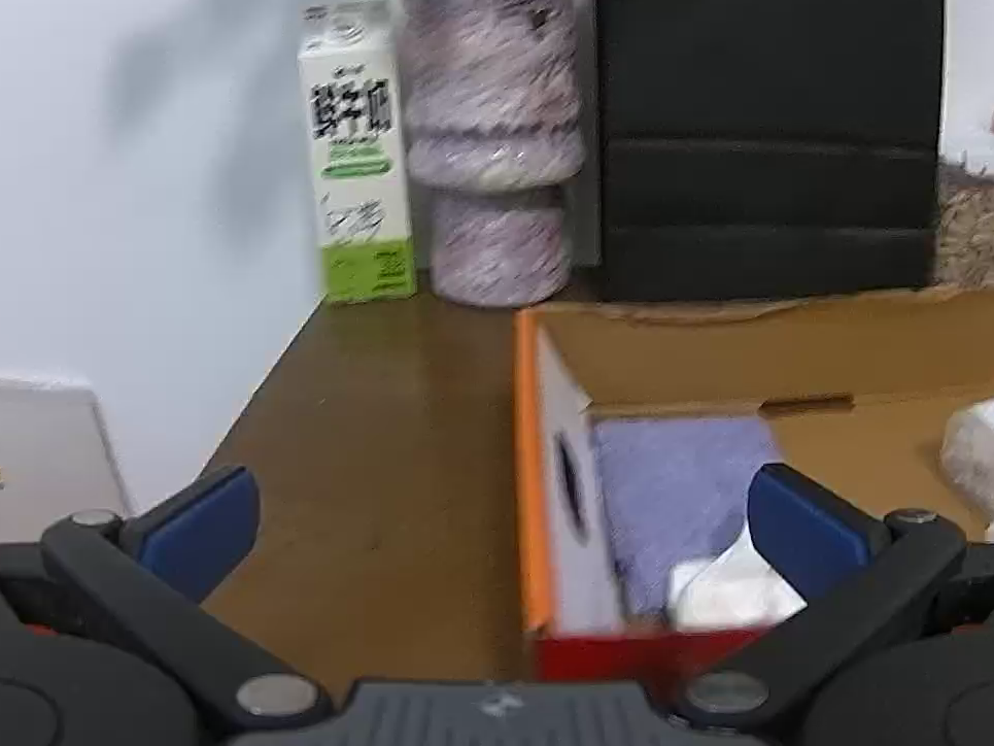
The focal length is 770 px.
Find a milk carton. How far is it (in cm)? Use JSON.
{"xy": [348, 64], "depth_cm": 55.2}
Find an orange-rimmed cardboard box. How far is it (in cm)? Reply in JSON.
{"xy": [858, 384], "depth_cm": 42.4}
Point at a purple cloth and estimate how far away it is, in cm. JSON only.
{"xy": [675, 477], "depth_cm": 36.4}
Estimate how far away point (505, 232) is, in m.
0.574
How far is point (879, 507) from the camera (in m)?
0.338
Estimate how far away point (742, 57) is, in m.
0.511
